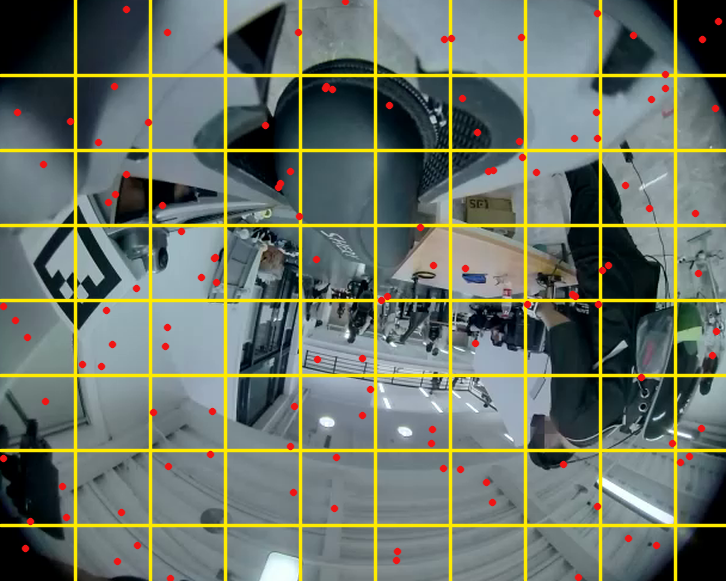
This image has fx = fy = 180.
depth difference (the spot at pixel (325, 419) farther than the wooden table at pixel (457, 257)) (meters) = 4.5
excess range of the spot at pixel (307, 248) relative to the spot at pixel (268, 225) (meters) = 0.7
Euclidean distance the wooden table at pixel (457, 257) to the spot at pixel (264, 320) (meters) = 4.4
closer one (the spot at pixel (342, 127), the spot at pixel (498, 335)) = spot at pixel (342, 127)
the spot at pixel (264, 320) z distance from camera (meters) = 4.0
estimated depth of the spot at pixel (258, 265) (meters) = 2.8
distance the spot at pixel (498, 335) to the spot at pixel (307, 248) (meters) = 5.3
